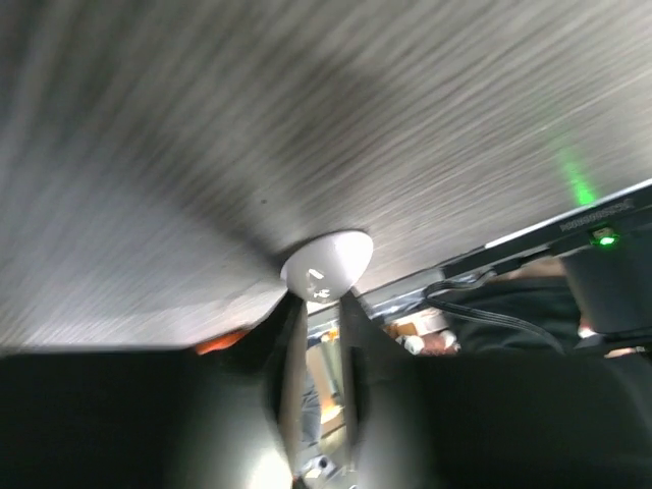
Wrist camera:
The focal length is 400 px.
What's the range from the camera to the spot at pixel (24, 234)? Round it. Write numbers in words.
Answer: Five centimetres
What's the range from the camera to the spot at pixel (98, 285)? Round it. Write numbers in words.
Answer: Seven centimetres
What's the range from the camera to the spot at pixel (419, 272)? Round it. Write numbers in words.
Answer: Twenty-six centimetres
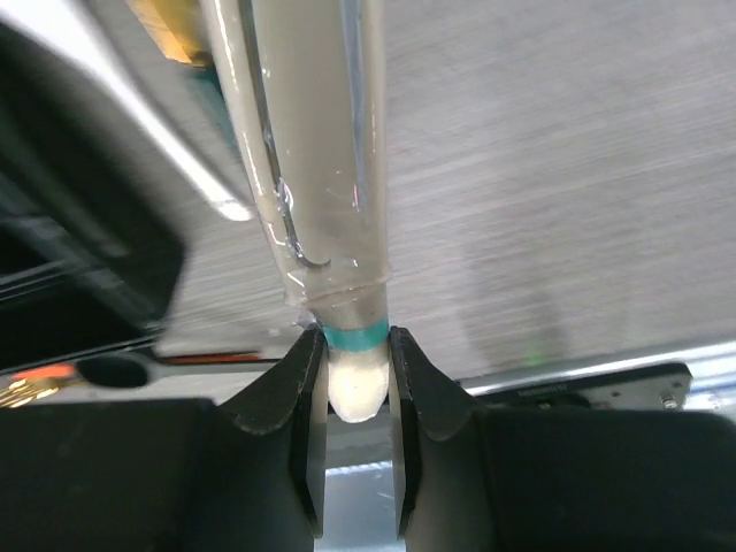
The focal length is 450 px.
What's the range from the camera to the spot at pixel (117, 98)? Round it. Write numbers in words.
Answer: Seventeen centimetres
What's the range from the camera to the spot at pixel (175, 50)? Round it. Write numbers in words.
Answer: Fifteen centimetres
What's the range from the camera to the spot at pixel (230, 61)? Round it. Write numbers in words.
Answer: Eight centimetres
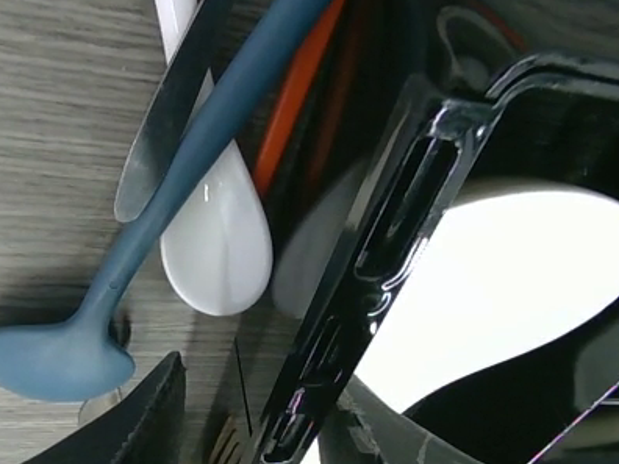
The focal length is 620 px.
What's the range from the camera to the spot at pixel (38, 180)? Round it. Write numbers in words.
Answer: Thirteen centimetres
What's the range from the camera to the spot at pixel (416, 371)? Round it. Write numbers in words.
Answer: Fourteen centimetres
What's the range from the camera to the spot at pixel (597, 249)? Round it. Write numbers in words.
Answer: Twelve centimetres
